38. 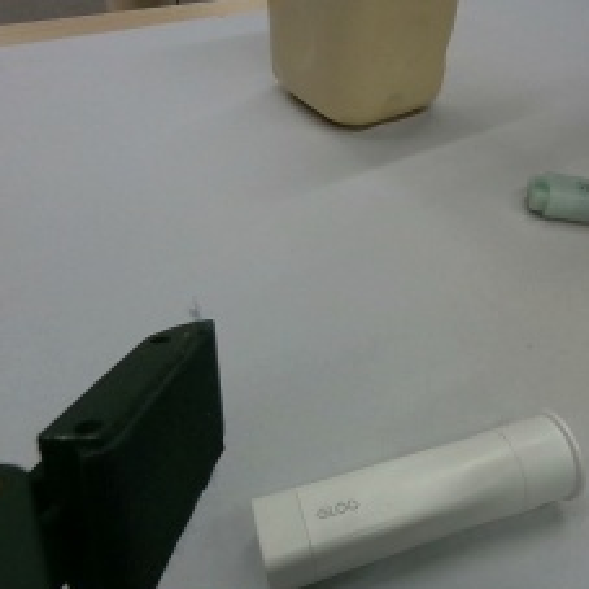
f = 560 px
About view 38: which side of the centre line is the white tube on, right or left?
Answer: right
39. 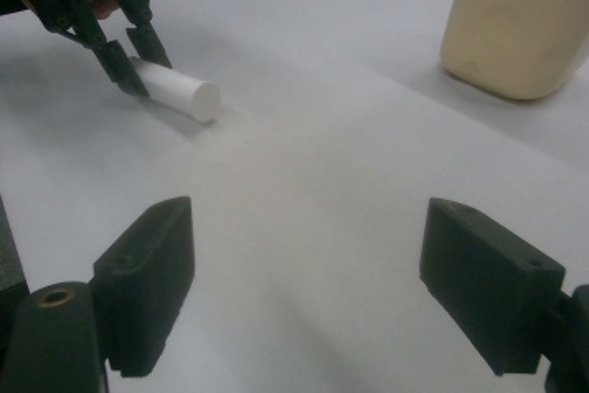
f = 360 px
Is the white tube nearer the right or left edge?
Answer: left
